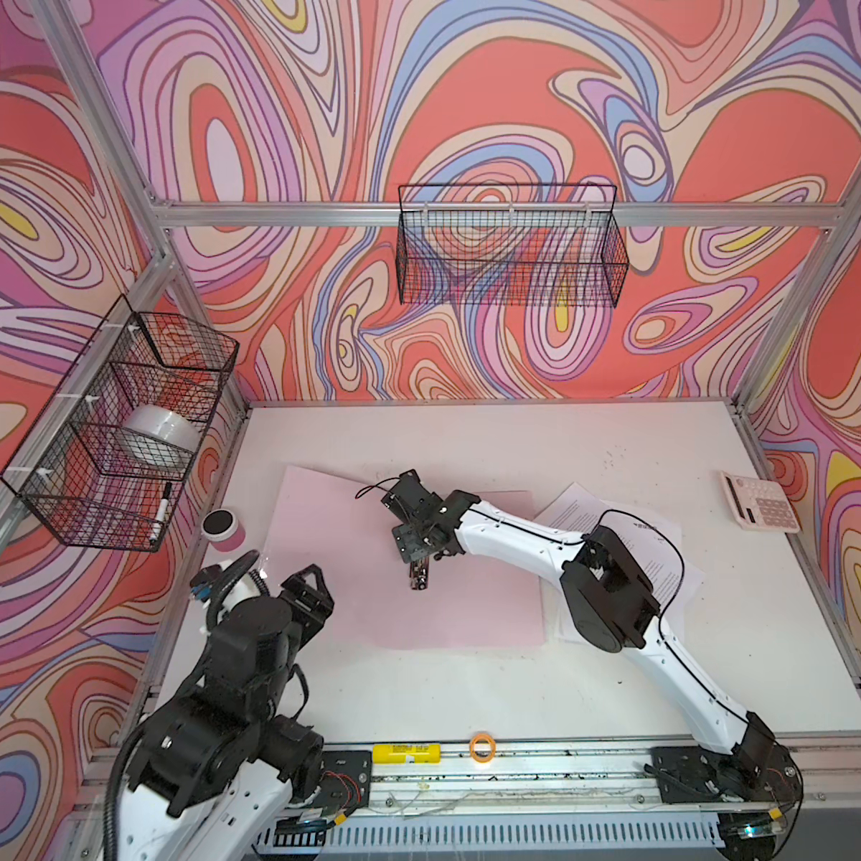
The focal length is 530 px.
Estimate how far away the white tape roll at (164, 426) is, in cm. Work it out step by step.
Physical size ≈ 11.4 cm
Endpoints: (127, 414), (202, 439)
Size in pixels = √((202 − 127)² + (439 − 414)²) = 79 px
Depth = focal length × physical size / size in pixels = 530 × 11.4 / 79 = 76.5 cm
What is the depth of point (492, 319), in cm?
112.3
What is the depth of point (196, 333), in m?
0.855
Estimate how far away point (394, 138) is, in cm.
86.1
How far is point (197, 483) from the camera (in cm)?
109.1
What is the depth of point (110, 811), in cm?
43.3
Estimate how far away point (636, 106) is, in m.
0.834
